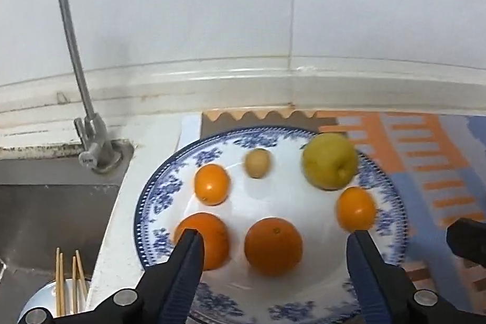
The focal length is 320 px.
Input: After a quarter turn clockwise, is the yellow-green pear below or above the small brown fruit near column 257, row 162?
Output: below
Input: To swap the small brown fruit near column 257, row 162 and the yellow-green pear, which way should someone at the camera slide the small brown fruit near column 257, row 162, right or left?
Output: right
